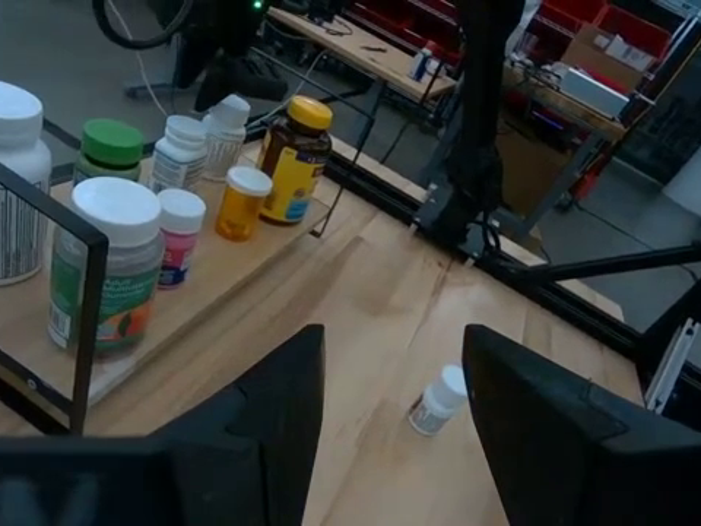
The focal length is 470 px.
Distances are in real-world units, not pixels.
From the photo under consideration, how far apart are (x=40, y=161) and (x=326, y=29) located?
7.470 feet

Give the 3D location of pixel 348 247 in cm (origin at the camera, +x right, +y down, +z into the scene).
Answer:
(-0.3, -2.2, 66.9)

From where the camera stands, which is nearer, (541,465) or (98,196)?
(541,465)

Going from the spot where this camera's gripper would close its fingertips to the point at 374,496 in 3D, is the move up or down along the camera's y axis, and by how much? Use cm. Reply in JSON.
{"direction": "down", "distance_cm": 17.2}

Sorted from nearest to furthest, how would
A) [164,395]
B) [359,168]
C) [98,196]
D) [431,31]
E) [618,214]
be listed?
1. [98,196]
2. [164,395]
3. [359,168]
4. [431,31]
5. [618,214]

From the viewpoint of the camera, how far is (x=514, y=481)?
0.267 ft

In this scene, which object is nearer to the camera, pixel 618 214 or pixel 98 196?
pixel 98 196

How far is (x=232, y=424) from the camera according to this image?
6.2cm

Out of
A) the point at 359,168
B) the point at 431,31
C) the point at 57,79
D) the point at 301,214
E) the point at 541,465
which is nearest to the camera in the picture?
the point at 541,465

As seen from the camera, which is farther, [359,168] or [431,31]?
[431,31]

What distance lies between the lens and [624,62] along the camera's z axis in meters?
2.453

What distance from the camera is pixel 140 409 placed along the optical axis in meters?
0.363

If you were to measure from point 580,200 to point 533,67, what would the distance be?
2229 millimetres

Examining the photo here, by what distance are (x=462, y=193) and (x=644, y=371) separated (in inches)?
15.86

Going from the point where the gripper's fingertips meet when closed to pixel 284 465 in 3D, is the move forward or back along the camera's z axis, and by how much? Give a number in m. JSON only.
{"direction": "back", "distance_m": 0.041}

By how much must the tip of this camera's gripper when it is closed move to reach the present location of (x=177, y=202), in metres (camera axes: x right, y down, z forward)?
(-0.148, -0.068, 0.265)

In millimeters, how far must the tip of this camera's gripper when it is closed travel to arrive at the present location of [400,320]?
482

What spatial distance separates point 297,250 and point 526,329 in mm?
359

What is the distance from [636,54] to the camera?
2435 millimetres

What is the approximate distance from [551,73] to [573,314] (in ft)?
6.012

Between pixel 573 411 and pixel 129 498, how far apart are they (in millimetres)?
57

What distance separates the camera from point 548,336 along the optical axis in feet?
2.320

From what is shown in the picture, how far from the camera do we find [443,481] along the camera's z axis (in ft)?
1.389

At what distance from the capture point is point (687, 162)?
15.654 feet

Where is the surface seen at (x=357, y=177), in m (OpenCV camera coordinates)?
(0.012, -0.151, 0.837)

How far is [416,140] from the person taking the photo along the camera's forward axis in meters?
3.806

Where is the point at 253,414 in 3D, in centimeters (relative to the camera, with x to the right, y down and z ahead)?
(-1.3, 2.1, 6.5)
